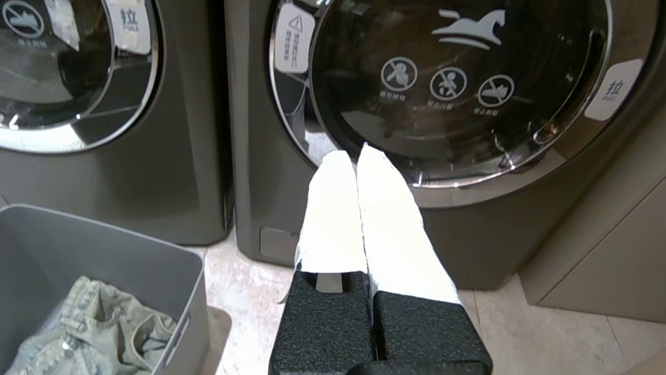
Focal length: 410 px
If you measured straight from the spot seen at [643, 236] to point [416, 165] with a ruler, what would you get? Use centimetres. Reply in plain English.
Approximately 49.7 cm.
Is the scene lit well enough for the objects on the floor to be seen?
Yes, the lighting is sufficient for the objects on the floor to be seen clearly.
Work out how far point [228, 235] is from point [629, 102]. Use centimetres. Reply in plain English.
86.2 cm or so.
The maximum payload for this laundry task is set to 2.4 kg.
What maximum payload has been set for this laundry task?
The maximum payload has been set to 2.4 kg.
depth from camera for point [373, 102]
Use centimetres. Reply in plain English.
About 65.2 cm.
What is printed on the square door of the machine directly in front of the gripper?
The door of that machine is round rather than square, and it bears a white horse-like emblem and several circular warning symbols.
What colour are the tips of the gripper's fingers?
White
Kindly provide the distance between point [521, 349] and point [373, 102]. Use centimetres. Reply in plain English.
Approximately 68.8 cm.
